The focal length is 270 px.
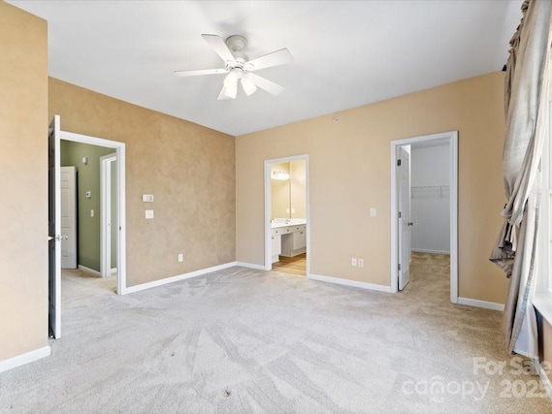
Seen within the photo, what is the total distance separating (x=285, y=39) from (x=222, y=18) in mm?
586

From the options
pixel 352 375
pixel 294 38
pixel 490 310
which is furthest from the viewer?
pixel 490 310

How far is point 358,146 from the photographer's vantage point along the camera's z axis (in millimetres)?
4101

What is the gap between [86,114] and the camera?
10.7 ft

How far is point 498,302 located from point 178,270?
171 inches

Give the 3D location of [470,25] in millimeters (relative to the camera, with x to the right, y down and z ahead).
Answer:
(1611, -1507, 2297)

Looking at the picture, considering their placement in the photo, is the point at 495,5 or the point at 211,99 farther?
the point at 211,99

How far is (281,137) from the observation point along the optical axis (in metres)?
4.91

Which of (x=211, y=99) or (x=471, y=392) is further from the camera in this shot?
(x=211, y=99)

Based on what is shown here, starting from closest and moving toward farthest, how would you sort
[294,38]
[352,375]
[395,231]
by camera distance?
[352,375]
[294,38]
[395,231]

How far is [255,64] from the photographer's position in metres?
2.31

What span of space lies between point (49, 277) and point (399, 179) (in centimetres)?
434

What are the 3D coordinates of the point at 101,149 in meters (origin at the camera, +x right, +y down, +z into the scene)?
(-3.17, -1.04, 4.67)

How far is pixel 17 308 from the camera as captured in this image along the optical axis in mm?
1995

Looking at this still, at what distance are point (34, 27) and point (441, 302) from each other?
500cm

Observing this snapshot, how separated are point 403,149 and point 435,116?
714 millimetres

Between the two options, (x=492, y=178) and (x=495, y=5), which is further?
(x=492, y=178)

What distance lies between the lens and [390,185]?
385cm

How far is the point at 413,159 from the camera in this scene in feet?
24.1

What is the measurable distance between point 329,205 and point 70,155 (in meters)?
5.39

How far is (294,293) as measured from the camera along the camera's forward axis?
3.77m

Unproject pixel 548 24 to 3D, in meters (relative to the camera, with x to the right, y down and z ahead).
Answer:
(1.65, -1.11, 1.71)

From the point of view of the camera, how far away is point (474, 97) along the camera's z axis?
10.8 ft
